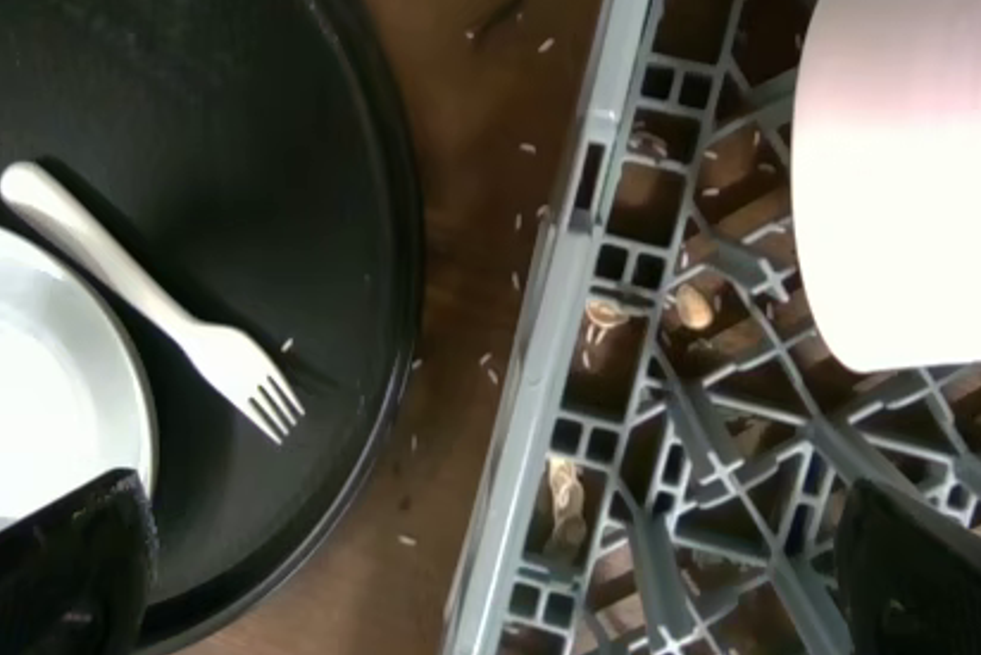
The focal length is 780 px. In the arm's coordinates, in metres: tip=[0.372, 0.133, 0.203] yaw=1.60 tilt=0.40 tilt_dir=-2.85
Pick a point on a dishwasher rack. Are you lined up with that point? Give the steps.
Dishwasher rack: pixel (567, 315)
Spot straight below the gripper: (530, 347)
Gap right in the picture ≈ 0.009 m
Gap up in the picture ≈ 0.009 m
Picture right, in the arm's axes = (cos(yaw), sin(yaw)) = (cos(1.60), sin(1.60)) = (-0.029, 1.000)
Picture up, in the arm's axes = (-sin(yaw), cos(yaw)) = (-1.000, -0.029)
Move = gap right × picture right + gap up × picture up = 0.009 × (-0.029, 1.000) + 0.009 × (-1.000, -0.029) = (-0.009, 0.009) m
Target = tip + move = (0.372, 0.133) + (-0.009, 0.009) = (0.363, 0.142) m
Distance to move = √((-0.009)² + 0.009²) = 0.013 m
Lined up (within 0.02 m)? 0.013 < 0.02, so yes
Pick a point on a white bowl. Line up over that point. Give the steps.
White bowl: pixel (955, 163)
Spot straight below the gripper: (530, 347)
Gap right in the picture ≈ 0.094 m
Gap up in the picture ≈ 0.048 m
Picture right, in the arm's axes = (cos(yaw), sin(yaw)) = (cos(1.60), sin(1.60)) = (-0.029, 1.000)
Picture up, in the arm's axes = (-sin(yaw), cos(yaw)) = (-1.000, -0.029)
Move = gap right × picture right + gap up × picture up = 0.094 × (-0.029, 1.000) + 0.048 × (-1.000, -0.029) = (-0.051, 0.093) m
Target = tip + move = (0.372, 0.133) + (-0.051, 0.093) = (0.321, 0.226) m
Distance to move = √((-0.051)² + 0.093²) = 0.106 m
Lined up before the move (within 0.02 m)? 0.106 ≥ 0.02, so no
